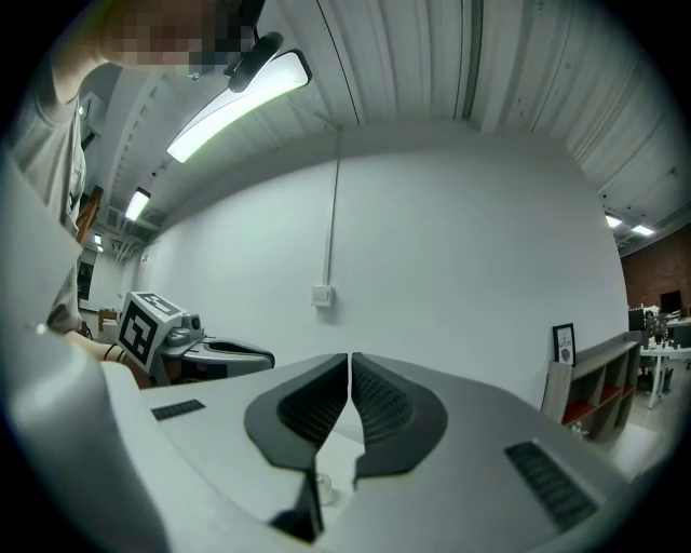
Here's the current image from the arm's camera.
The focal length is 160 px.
Question: Estimate depth: point (322, 293). I need it in inches. Tell me briefly.
Answer: I'd estimate 26.2 inches.

Question: Looking at this photo, would you say point (328, 227) is nearer to the camera than point (221, 290)?
Answer: yes

Question: Estimate how far from the lens point (315, 187) is. I need it in inches. Tell me briefly.
Answer: Approximately 34.6 inches.

Question: dist point (324, 255) to point (221, 290), in inches? Tell me briefly.
Answer: Roughly 29.8 inches.

Question: Between point (491, 304) and point (204, 272), what's closest to the camera? Tell me briefly.
Answer: Should be point (491, 304).

Question: Let me know the depth of point (324, 255). I need it in inches. Tell me briefly.
Answer: It's about 29.5 inches away.

Question: Taking depth into account, what's the distance between point (491, 304) and point (322, 293), in inches? Tell me briefly.
Answer: They're about 27.1 inches apart.

